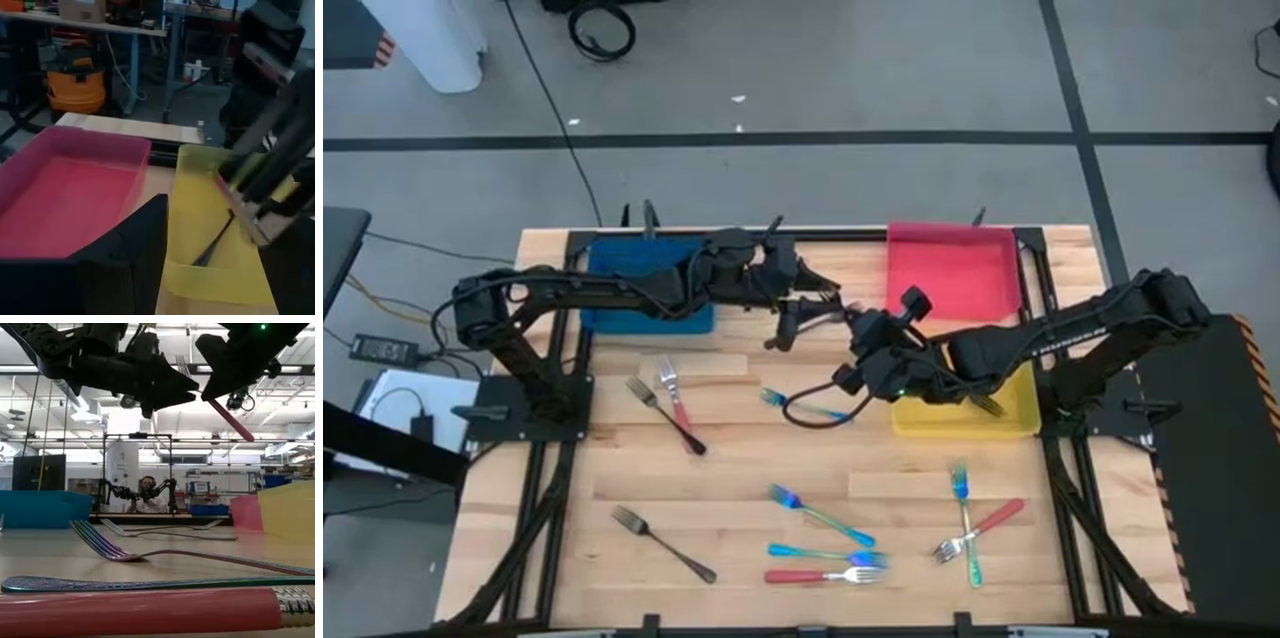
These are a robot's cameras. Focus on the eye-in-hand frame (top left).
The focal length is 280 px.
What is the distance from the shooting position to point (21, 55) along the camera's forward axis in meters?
2.48

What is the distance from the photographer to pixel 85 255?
6.3 cm

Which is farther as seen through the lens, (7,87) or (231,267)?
(7,87)

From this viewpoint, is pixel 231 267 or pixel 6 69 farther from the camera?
pixel 6 69

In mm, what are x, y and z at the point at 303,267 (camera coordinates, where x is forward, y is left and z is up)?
(65, -36, -27)

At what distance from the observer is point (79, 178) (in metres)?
0.50

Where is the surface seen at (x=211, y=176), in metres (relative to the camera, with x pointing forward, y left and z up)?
(0.517, -0.102, -0.035)

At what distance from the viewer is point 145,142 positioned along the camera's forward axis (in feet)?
1.61

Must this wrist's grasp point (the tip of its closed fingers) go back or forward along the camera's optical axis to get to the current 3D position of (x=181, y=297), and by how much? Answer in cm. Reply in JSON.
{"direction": "forward", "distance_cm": 21.7}

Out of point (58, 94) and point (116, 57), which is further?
point (116, 57)

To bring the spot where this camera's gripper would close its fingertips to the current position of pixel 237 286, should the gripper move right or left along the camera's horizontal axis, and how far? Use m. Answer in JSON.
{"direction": "right", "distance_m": 0.064}

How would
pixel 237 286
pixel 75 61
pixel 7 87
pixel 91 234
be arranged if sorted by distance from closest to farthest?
pixel 237 286
pixel 91 234
pixel 75 61
pixel 7 87

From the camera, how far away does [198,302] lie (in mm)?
320

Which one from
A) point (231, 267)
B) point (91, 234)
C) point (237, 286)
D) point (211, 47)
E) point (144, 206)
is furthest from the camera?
point (211, 47)

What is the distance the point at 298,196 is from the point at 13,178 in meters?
0.42

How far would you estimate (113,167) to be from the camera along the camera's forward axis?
0.53 metres

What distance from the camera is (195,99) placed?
2.91 m

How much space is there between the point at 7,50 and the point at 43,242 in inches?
96.00

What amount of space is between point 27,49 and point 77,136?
2438 mm

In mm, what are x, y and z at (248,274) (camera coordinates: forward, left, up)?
(285, -95, -122)

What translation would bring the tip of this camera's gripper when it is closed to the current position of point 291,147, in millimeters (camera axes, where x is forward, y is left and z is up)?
(19, -40, 25)

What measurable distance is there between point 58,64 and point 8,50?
42.1 cm

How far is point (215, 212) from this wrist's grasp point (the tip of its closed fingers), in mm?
349

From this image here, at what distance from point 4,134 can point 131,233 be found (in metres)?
2.45

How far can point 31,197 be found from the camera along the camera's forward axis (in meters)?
0.46

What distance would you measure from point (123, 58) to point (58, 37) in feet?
2.55

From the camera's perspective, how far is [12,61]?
7.799 ft
